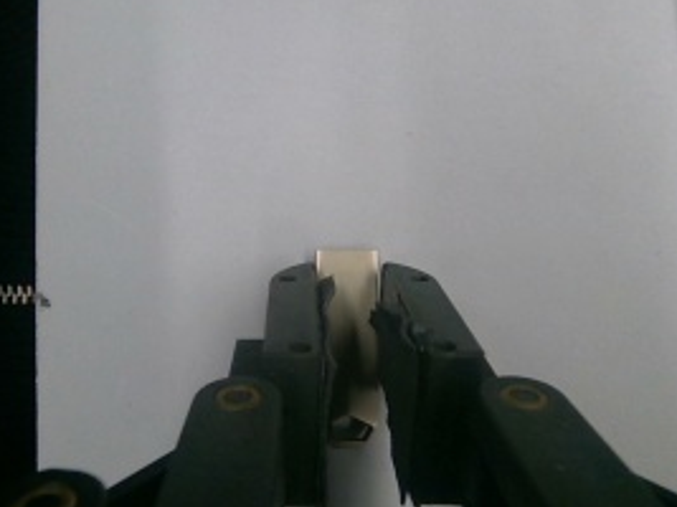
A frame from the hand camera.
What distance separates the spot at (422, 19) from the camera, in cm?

The depth of the spot at (422, 19) is 12 centimetres.

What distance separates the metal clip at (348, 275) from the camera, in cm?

The depth of the metal clip at (348, 275) is 10 centimetres.

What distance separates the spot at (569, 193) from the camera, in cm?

The depth of the spot at (569, 193) is 12 centimetres.

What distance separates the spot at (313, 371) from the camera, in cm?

The depth of the spot at (313, 371) is 7 centimetres.

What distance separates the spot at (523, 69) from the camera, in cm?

The depth of the spot at (523, 69) is 12 centimetres.

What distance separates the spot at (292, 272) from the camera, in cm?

The depth of the spot at (292, 272) is 11 centimetres.

